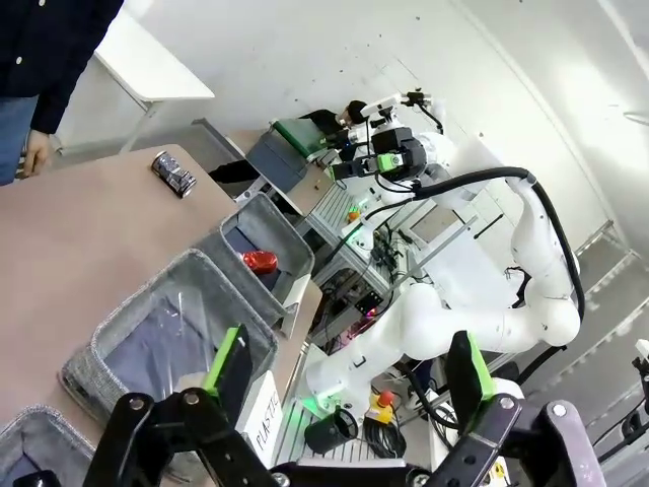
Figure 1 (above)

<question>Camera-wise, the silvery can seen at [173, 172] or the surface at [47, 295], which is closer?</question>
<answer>The surface at [47, 295]</answer>
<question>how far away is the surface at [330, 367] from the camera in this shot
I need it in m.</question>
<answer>0.91 m</answer>
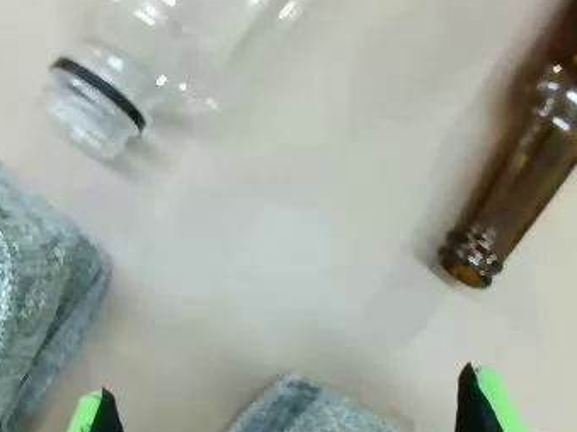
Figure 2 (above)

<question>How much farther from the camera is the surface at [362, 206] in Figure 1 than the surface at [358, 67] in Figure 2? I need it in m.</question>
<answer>2.41 m</answer>
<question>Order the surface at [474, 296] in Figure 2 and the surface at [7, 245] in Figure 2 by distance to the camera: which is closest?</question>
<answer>The surface at [7, 245] in Figure 2</answer>
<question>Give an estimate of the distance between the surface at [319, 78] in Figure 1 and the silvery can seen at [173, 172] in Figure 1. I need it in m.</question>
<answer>2.62 m</answer>
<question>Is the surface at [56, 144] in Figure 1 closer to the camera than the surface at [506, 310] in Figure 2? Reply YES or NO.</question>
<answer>NO</answer>
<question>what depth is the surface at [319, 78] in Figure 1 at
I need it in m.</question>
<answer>3.02 m</answer>
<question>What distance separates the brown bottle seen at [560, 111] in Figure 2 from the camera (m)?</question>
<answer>0.24 m</answer>
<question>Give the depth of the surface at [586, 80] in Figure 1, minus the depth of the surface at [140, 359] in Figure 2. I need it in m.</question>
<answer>1.96 m</answer>
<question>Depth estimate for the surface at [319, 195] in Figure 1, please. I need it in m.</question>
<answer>2.24 m</answer>
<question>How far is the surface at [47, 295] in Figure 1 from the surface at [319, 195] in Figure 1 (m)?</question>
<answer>1.91 m</answer>
